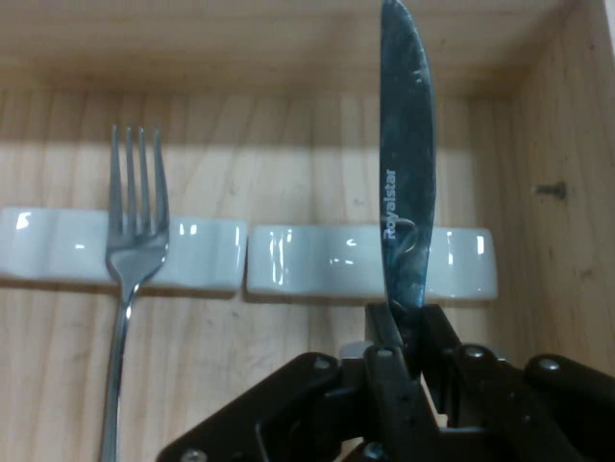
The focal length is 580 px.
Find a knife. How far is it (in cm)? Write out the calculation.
Pixel: (404, 173)
Edges: (380, 155), (435, 155)
Apparent size = 435 - 380 = 55 px
Actual size ≈ 1.7 cm
Depth = focal length × actual size / apparent size = 580 × 1.7 / 55 = 17.9 cm
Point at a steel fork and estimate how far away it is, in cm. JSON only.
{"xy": [130, 250], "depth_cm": 24.9}
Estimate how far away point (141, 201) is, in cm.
25.9
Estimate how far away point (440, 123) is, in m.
0.286
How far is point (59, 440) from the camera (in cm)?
23.8
